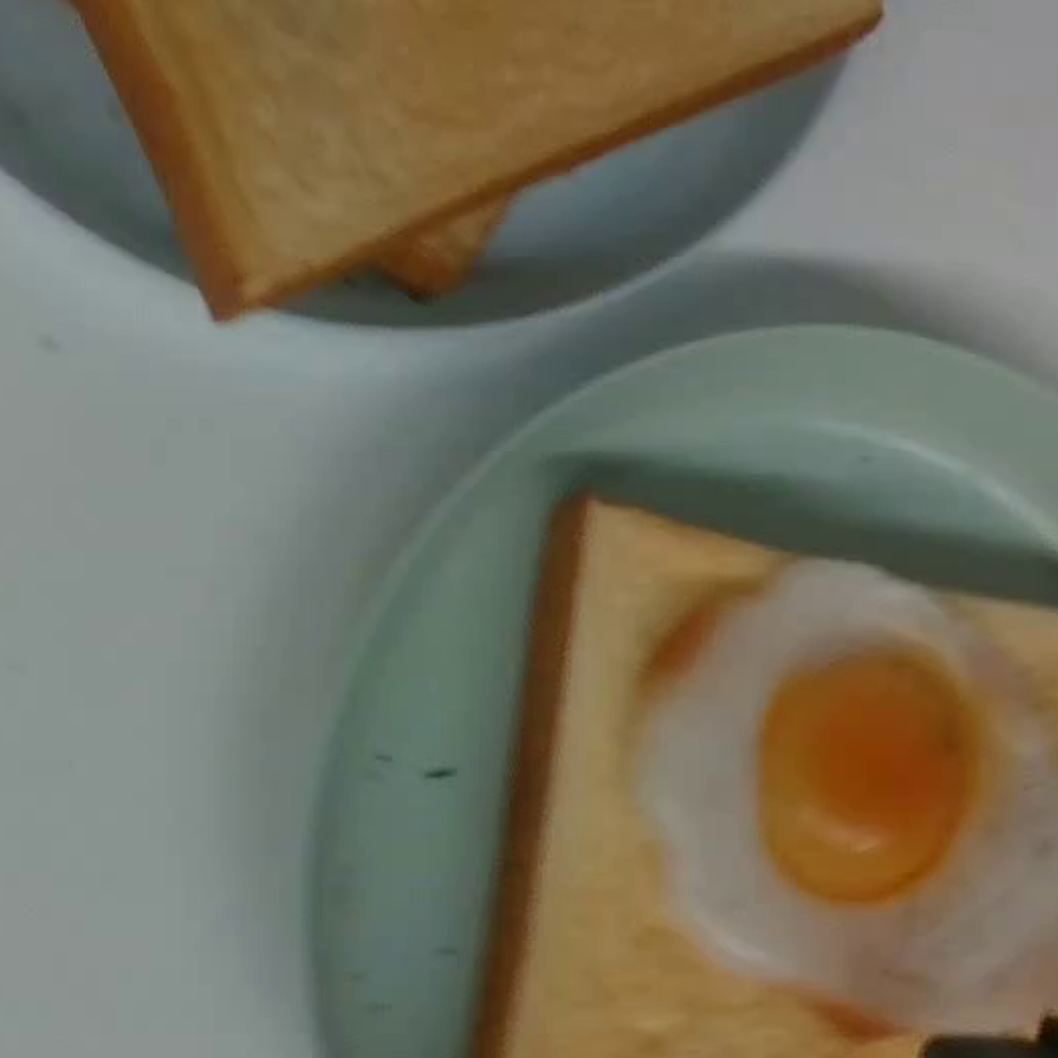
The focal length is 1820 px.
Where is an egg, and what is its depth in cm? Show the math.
Pixel: (846, 757)
Endpoints: (858, 565), (858, 1024)
Size in the image = 1024 - 565 = 459 px
Physical size: about 7.5 cm
Depth = focal length * physical size / size in the image = 1820 * 7.5 / 459 = 29.7 cm
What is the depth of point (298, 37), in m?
0.257
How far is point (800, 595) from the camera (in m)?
0.297
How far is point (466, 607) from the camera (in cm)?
30.0
